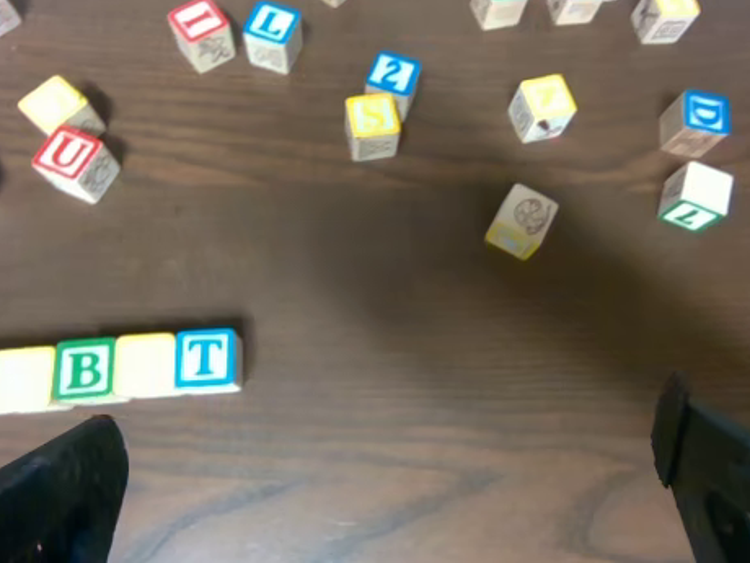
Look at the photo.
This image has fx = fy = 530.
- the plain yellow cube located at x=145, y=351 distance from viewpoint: 27 cm
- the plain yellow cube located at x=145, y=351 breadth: 3 cm
